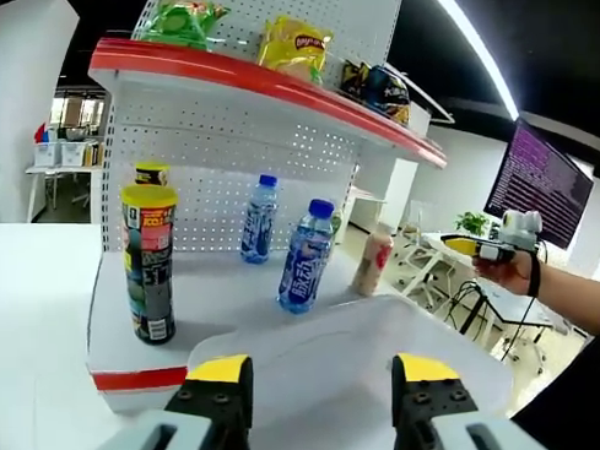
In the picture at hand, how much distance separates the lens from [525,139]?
573 millimetres

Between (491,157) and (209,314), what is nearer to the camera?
(209,314)

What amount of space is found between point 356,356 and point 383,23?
94.8 cm

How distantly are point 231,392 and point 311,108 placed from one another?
329 mm

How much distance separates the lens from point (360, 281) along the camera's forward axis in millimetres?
579

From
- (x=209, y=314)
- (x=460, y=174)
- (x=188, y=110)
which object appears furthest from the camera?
(x=460, y=174)

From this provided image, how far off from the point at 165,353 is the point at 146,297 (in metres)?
0.089

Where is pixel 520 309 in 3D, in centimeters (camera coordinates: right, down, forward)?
(81.6, 31.1, 66.0)

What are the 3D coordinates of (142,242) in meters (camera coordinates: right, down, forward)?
(-0.171, 0.017, 0.243)

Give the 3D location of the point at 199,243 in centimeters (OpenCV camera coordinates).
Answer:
(-25.3, 4.4, 61.4)

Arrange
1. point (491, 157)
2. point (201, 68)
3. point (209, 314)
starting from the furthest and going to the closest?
point (491, 157) > point (209, 314) > point (201, 68)

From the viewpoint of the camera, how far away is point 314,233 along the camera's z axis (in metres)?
0.416

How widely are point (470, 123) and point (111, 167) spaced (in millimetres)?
5468

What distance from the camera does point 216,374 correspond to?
0.270 feet

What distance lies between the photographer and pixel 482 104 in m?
3.075

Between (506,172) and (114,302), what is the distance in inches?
41.98

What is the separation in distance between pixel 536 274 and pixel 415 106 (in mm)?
4527

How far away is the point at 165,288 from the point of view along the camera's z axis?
0.931ft

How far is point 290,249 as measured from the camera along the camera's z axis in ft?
1.442

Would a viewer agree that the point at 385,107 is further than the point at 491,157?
No

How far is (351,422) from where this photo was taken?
1.062ft

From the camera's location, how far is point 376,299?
1.467 ft

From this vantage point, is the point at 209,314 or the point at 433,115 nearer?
the point at 209,314
